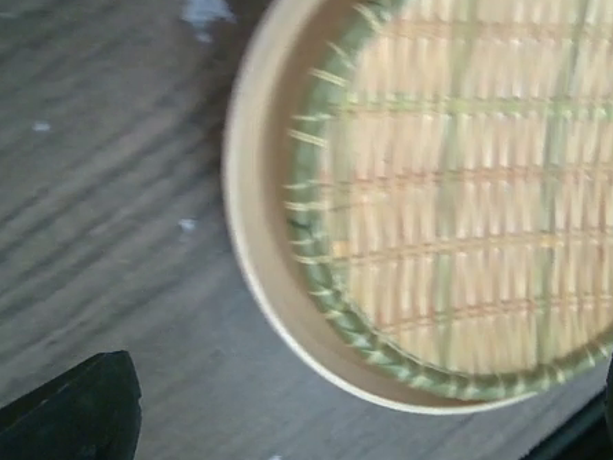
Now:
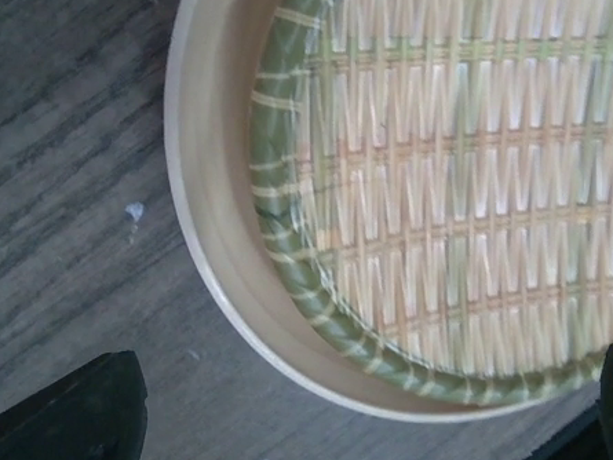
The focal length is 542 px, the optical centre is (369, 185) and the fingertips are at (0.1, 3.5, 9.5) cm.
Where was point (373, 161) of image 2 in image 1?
[377, 188]
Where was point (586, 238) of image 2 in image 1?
[549, 260]
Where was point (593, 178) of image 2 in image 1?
[552, 209]
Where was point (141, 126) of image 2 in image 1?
[197, 156]
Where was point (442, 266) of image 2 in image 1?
[431, 278]
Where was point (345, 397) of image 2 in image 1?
[349, 384]
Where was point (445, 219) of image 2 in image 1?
[433, 239]
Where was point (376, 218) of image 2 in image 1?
[379, 234]
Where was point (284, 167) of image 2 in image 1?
[311, 188]
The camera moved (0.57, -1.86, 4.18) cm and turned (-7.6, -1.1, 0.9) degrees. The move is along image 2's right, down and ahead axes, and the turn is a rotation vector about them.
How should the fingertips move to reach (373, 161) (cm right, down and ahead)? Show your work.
Match in image 1: (377, 188)
Lens distortion: small
With the camera's turn undone = (377, 188) rotated by (7.6, 1.1, -0.9) degrees = (387, 116)
Shift in y = 116 - 161 = -45 px
Pixels from centre = 116 - 185 = -69 px
Depth = (focal length * move down - pixels from centre * move ahead) / shift = (542 * (-1.86) - (-69) * 4.18) / (-45) = (-1008.12 - (-288.42)) / (-45) = -719.7 / (-45) = 16.0 cm
Right of the camera = (x - centre x) * depth / focal length = (373 - 369) * 16.0 / 542 = 0.1 cm
Down from the camera = (y - centre y) * depth / focal length = (161 - 185) * 16.0 / 542 = -0.7 cm
Offset = (right, down, depth) - fingertips = (0.1, -0.7, 16.0) - (0.1, 3.5, 9.5) = (0.0, -4.2, 6.5) cm
Between the fingers? no
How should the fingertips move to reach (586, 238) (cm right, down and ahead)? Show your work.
Match in image 1: (549, 260)
Lens distortion: small
With the camera's turn undone = (549, 260) rotated by (7.6, 1.1, -0.9) degrees = (560, 185)
Shift in y = 185 - 238 = -53 px
Pixels from centre = 185 - 185 = 0 px
Depth = (focal length * move down - pixels from centre * move ahead) / shift = (542 * (-1.86) - 0 * 4.18) / (-53) = (-1008.12 - 0) / (-53) = -1008.12 / (-53) = 19.0 cm
Right of the camera = (x - centre x) * depth / focal length = (586 - 369) * 19.0 / 542 = 7.6 cm
Down from the camera = (y - centre y) * depth / focal length = (238 - 185) * 19.0 / 542 = 1.9 cm
Offset = (right, down, depth) - fingertips = (7.6, 1.9, 19.0) - (0.1, 3.5, 9.5) = (7.5, -1.6, 9.5) cm
Between the fingers? no
